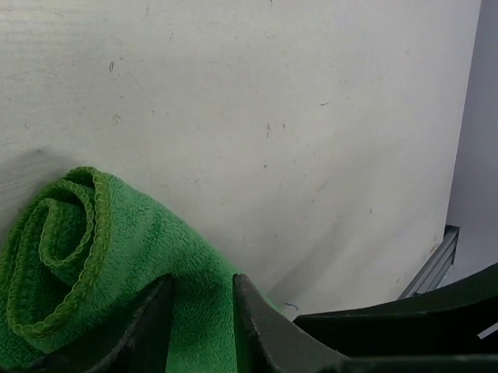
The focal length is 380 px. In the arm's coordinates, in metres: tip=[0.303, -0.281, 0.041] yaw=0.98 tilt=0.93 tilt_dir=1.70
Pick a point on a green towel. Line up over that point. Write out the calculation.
Green towel: at (93, 240)
Spot straight below the gripper: (197, 276)
Error right in the picture ≈ -0.041 m
Error up in the picture ≈ 0.025 m
Picture right, in the arm's axes = (cos(yaw), sin(yaw)) = (cos(0.98), sin(0.98)) = (0.557, 0.830)
Picture up, in the arm's axes = (-sin(yaw), cos(yaw)) = (-0.830, 0.557)
Move = error right × picture right + error up × picture up = -0.041 × (0.557, 0.830) + 0.025 × (-0.830, 0.557) = (-0.044, -0.020) m
Target = tip + move = (0.303, -0.281) + (-0.044, -0.020) = (0.259, -0.301) m
Length of the move = √((-0.044)² + (-0.020)²) = 0.048 m
Lined up already (within 0.02 m)? 0.048 ≥ 0.02, so no
